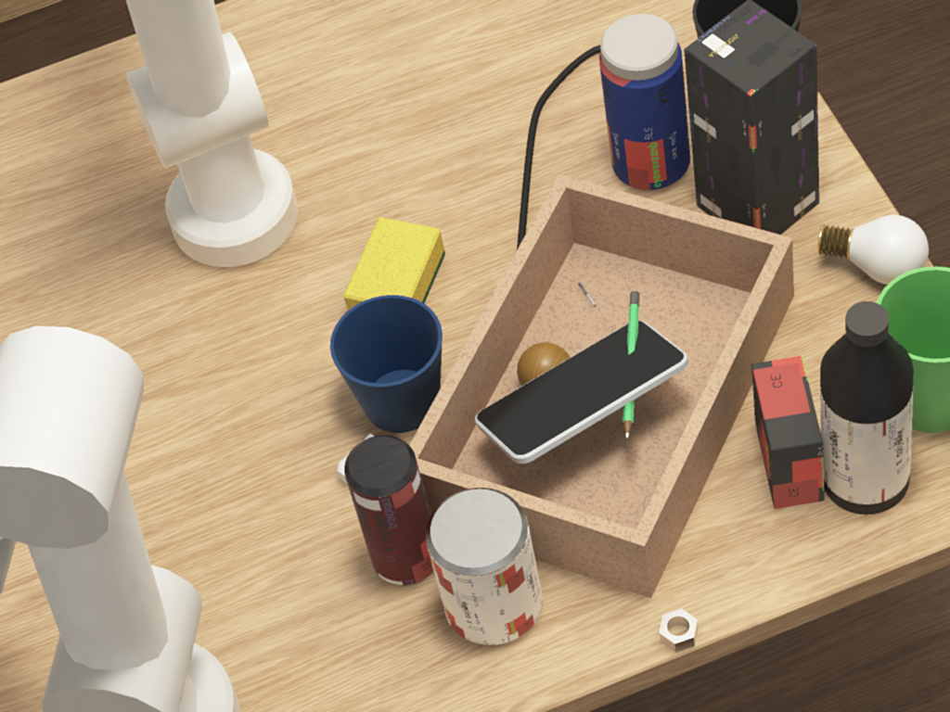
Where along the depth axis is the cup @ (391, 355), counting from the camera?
~6.4 feet
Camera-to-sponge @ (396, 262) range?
~6.5 feet
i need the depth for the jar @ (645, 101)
~6.4 feet
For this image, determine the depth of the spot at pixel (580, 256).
~6.6 feet
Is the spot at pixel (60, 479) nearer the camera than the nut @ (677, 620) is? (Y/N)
Y
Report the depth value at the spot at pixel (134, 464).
~6.4 feet
